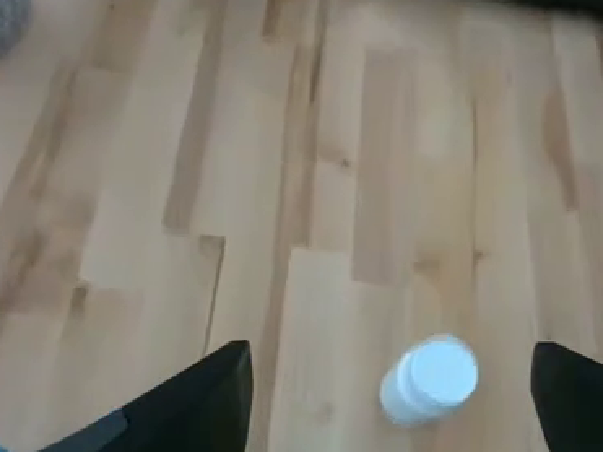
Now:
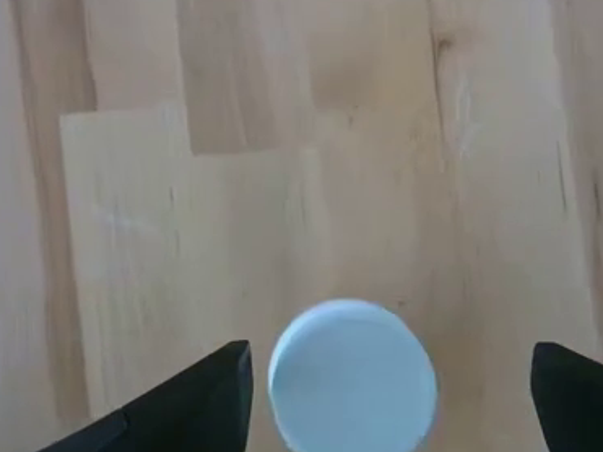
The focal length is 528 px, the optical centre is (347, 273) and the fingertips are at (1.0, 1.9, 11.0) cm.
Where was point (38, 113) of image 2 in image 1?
[280, 242]
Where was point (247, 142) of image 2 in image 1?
[379, 279]
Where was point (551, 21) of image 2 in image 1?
[531, 257]
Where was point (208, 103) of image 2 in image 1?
[363, 257]
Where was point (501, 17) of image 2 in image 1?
[507, 249]
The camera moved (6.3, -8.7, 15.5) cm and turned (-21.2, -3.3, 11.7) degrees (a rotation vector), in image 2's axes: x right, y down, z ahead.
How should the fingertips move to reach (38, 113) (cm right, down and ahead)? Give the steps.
In image 1: (280, 242)
Lens distortion: small
With the camera's turn undone = (280, 242) rotated by (21.2, 3.3, -11.7) degrees = (280, 47)
Disparity in x = 280 - 38 = 242 px
Pixels from centre = 280 - 347 = -67 px
Depth = (focal length * move right - pixels from centre * move ahead) / disparity = (528 * 6.3 - (-67) * 15.5) / 242 = (3326.4 - (-1038.5)) / 242 = 4364.9 / 242 = 18.0 cm
Right of the camera ≈ -10.6 cm
Down from the camera ≈ -5.6 cm
Offset = (right, down, depth) - fingertips = (-10.6, -5.6, 18.0) - (1.0, 1.9, 11.0) = (-11.6, -7.5, 7.0) cm
Is that point where the fingertips would close? no
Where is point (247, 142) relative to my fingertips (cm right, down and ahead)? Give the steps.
In image 1: (379, 279)
Lens distortion: small
With the camera's turn undone = (379, 279) rotated by (21.2, 3.3, -11.7) degrees = (393, 65)
Disparity in x = 393 - 247 = 146 px
Pixels from centre = 393 - 347 = 46 px
Depth = (focal length * move right - pixels from centre * move ahead) / disparity = (528 * 6.3 - 46 * 15.5) / 146 = (3326.4 - 713) / 146 = 2613.4 / 146 = 17.9 cm
Right of the camera = (x - centre x) * depth / focal length = (247 - 347) * 17.9 / 528 = -3.4 cm
Down from the camera = (y - centre y) * depth / focal length = (142 - 273) * 17.9 / 528 = -4.4 cm
Offset = (right, down, depth) - fingertips = (-3.4, -4.4, 17.9) - (1.0, 1.9, 11.0) = (-4.4, -6.3, 6.9) cm
Is that point where the fingertips would close? no
